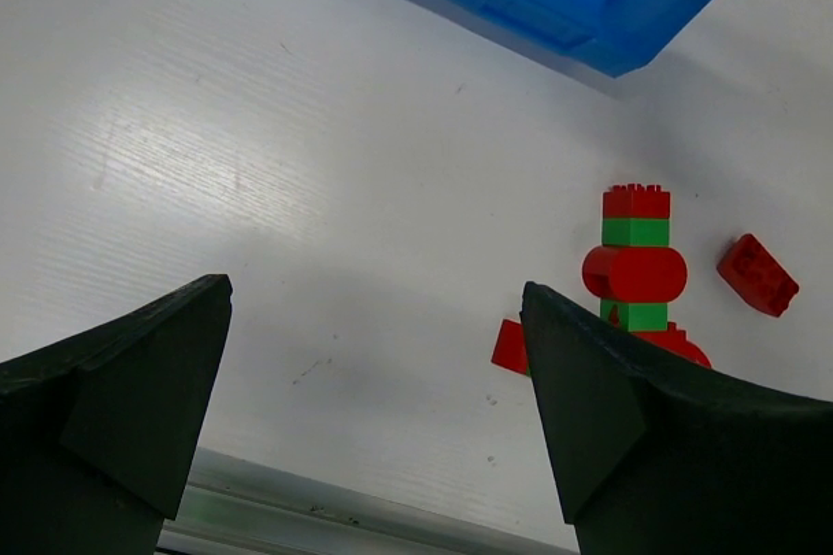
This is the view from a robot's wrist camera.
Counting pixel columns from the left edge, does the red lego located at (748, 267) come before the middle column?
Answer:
no
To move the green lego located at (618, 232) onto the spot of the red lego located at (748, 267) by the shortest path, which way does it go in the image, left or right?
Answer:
right
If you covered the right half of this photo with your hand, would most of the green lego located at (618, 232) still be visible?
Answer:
no
